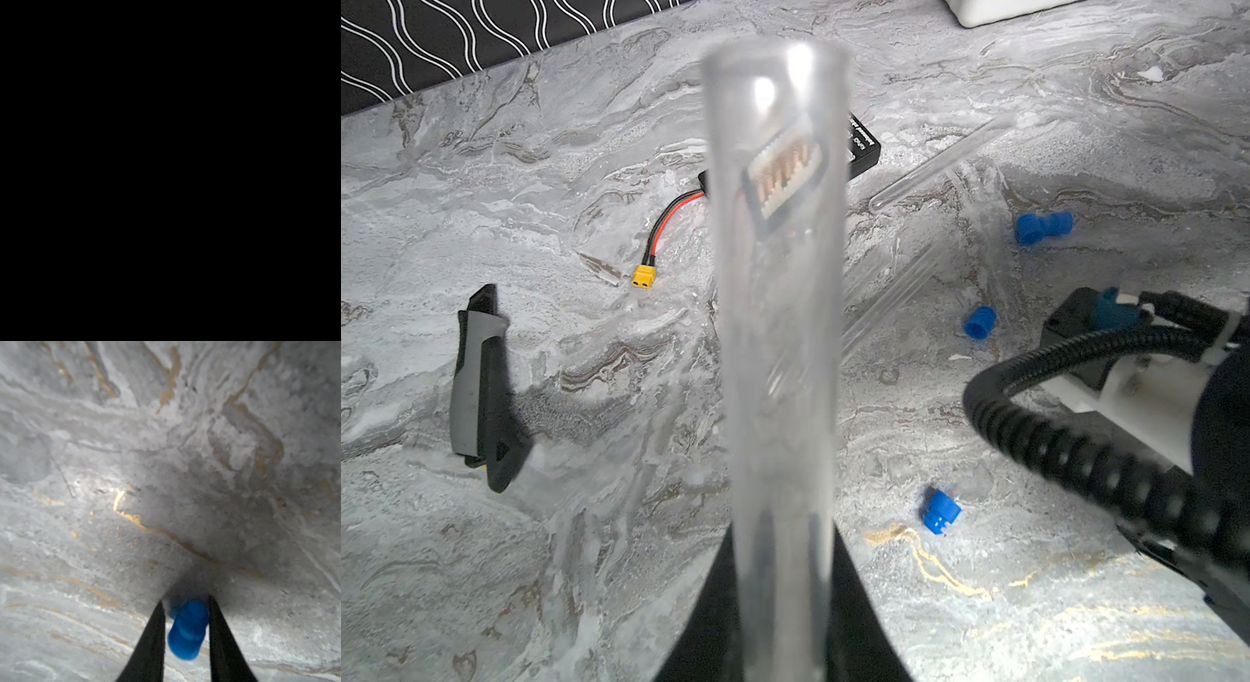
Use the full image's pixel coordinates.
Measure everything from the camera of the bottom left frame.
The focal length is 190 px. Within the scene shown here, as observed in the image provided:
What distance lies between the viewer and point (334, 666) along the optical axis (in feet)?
0.349

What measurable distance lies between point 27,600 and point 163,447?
0.313ft

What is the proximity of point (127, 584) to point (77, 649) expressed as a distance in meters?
0.058

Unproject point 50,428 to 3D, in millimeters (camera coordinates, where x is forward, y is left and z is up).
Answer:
(64, 37, 24)

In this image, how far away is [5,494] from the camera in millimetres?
76

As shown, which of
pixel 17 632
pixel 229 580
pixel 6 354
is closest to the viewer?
pixel 6 354

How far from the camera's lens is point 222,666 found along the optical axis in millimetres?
66

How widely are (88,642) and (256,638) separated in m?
0.092

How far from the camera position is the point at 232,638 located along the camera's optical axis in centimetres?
7.2

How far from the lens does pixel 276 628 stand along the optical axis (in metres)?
0.096

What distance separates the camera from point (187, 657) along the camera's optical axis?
0.279ft

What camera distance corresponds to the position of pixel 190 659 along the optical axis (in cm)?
8.6

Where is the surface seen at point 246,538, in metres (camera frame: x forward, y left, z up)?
(0.075, -0.031, -0.010)

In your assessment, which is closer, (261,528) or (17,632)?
(261,528)

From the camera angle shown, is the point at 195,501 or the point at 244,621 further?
the point at 244,621

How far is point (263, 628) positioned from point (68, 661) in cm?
11.3

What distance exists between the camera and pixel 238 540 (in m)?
0.076

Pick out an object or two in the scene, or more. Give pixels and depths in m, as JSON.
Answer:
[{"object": "blue stopper", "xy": [187, 628], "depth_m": 0.084}]
